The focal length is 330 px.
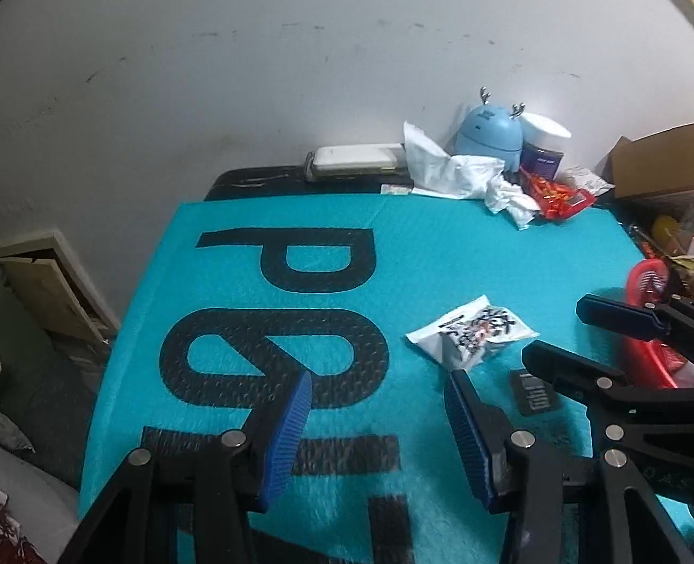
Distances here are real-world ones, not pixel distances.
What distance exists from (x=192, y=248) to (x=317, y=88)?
24.5 centimetres

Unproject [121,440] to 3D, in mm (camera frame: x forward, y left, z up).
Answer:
(168, 159, -107)

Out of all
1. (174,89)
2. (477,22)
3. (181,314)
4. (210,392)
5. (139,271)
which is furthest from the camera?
(139,271)

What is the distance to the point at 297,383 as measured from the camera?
0.11m

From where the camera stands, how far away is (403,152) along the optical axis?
381 mm

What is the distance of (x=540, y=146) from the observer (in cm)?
34.6

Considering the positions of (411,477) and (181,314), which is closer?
(411,477)

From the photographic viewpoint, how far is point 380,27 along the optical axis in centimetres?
30.3

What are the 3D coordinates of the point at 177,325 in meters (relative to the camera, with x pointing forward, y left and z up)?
(0.237, 0.136, -0.034)

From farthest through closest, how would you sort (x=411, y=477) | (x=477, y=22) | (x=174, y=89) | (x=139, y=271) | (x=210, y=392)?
(x=139, y=271)
(x=174, y=89)
(x=477, y=22)
(x=210, y=392)
(x=411, y=477)

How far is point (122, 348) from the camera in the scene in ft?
0.71

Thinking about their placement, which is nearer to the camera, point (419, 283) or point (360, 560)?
point (360, 560)

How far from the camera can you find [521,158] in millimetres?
373

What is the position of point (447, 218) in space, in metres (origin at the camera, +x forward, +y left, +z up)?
(0.337, -0.107, 0.069)

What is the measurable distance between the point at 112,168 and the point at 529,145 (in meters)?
0.62

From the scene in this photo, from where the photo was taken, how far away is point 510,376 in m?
0.21

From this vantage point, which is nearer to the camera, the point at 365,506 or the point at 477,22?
the point at 365,506

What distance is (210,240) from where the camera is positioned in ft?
1.00

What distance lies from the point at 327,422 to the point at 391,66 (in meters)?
0.39

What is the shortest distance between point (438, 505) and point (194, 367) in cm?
18.7

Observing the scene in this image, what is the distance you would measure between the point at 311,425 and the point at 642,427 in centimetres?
17.9

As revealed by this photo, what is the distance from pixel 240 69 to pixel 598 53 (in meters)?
0.49

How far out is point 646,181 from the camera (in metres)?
0.32
